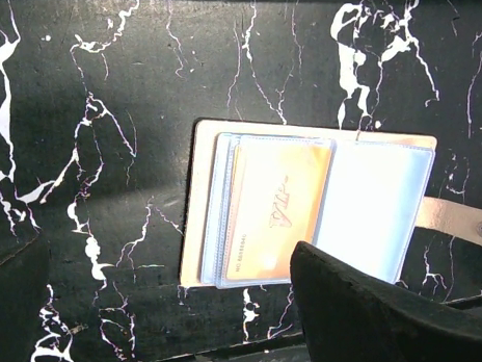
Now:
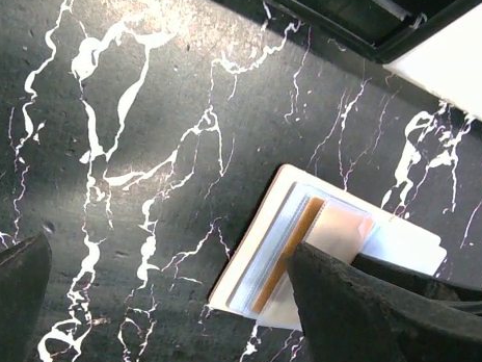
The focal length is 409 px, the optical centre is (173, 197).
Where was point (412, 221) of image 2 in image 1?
[388, 129]
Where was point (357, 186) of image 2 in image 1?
[298, 114]
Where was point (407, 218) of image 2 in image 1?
[380, 128]
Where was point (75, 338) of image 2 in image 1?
[61, 350]
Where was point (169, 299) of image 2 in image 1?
[138, 290]
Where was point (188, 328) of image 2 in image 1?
[171, 312]
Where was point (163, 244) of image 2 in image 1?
[106, 241]
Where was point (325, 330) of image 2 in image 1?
on the gripper
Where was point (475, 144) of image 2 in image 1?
[434, 14]
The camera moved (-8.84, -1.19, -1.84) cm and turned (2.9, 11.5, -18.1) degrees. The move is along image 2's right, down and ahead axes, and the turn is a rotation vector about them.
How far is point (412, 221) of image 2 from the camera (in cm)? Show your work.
Match in image 1: (388, 129)
Lens distortion: small
With the camera's turn undone = (388, 129) rotated by (-2.9, -11.5, 18.1) degrees = (299, 206)
Shift in x = 299 - 412 = -113 px
Pixels from centre = 299 - 173 = 126 px
Depth = (focal length · move right - pixels from centre · move ahead) / shift = (409 · (-8.84) - 126 · (-1.84)) / (-113) = (-3615.56 - (-231.84)) / (-113) = -3383.72 / (-113) = 29.9 cm
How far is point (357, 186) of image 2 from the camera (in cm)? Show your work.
Match in image 1: (298, 114)
Lens distortion: small
With the camera's turn undone = (298, 114) rotated by (-2.9, -11.5, 18.1) degrees = (228, 166)
Shift in x = 228 - 357 = -129 px
Pixels from centre = 228 - 173 = 55 px
Depth = (focal length · move right - pixels from centre · move ahead) / shift = (409 · (-8.84) - 55 · (-1.84)) / (-129) = (-3615.56 - (-101.2)) / (-129) = -3514.36 / (-129) = 27.2 cm
